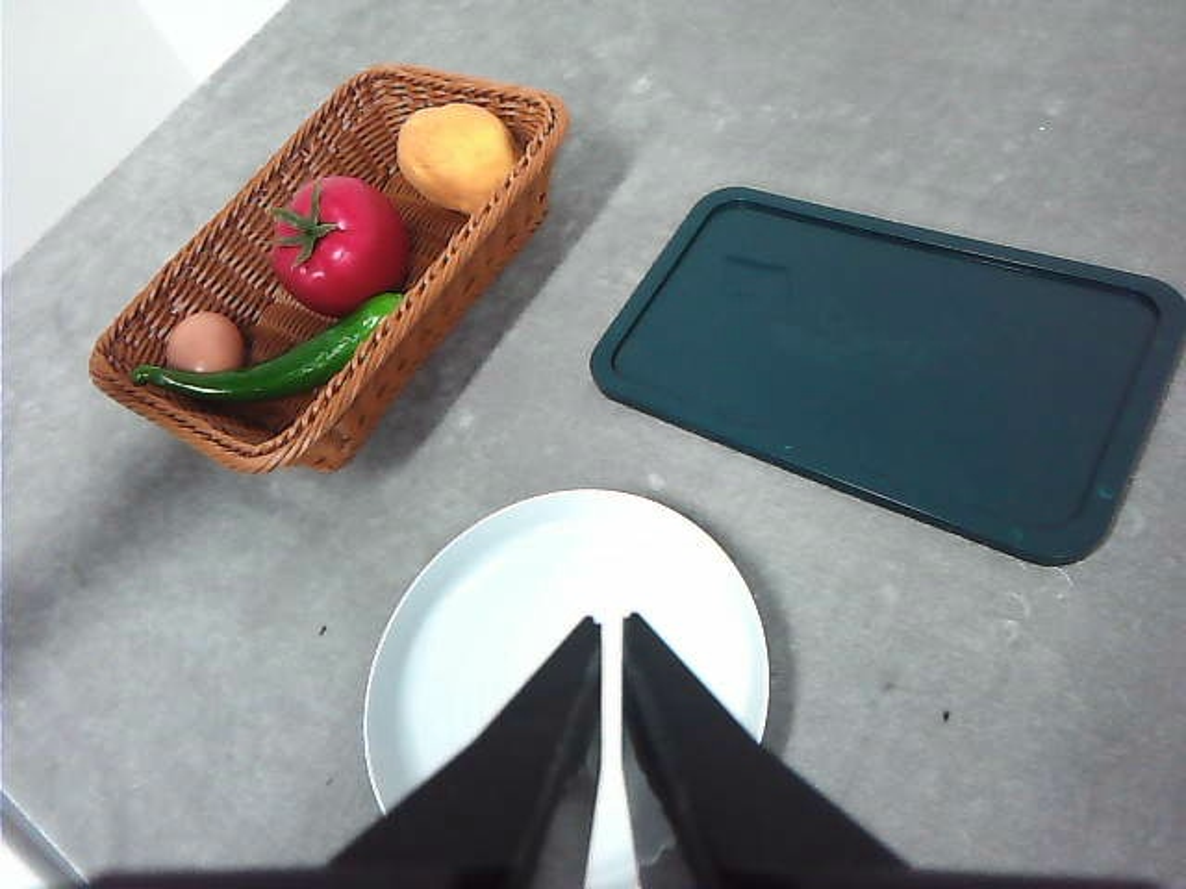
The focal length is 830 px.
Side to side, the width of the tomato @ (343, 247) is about 8.3 cm.
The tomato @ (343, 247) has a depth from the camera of 49.0 cm.
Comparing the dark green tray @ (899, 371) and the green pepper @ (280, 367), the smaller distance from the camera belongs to the dark green tray.
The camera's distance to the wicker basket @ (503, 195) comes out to 47.8 cm.
